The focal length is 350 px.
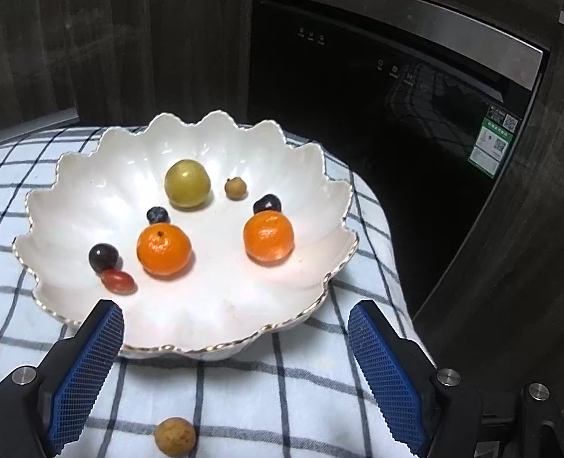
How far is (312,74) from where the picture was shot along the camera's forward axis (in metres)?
0.615

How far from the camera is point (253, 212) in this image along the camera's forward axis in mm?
348

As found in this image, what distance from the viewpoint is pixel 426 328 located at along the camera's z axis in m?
0.593

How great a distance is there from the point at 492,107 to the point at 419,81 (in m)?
0.118

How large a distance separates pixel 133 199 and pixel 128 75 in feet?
1.467

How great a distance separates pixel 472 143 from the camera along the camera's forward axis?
40.6 cm

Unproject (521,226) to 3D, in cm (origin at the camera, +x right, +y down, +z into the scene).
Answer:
(31.3, 0.3, 38.0)

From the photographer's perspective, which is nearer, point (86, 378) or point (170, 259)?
point (86, 378)

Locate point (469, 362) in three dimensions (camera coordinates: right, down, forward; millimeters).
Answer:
(329, 230, 514)

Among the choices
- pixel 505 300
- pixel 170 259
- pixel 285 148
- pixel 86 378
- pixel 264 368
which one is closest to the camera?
pixel 86 378

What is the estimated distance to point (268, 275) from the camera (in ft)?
1.006

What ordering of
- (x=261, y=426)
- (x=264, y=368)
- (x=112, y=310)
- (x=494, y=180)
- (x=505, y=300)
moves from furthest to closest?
(x=505, y=300)
(x=494, y=180)
(x=264, y=368)
(x=261, y=426)
(x=112, y=310)

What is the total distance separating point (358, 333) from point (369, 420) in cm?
15.2

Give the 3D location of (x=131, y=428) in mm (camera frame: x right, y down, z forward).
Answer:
(-99, 142, 201)

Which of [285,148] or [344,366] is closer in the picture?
[344,366]

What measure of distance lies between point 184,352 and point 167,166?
0.245 metres

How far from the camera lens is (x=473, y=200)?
436 mm

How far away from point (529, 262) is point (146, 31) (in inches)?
31.09

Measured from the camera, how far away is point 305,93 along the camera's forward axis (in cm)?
65.6

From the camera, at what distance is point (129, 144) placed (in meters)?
0.357

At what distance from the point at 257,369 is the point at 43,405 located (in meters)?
0.201

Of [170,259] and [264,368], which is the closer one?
[264,368]

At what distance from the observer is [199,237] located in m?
0.333
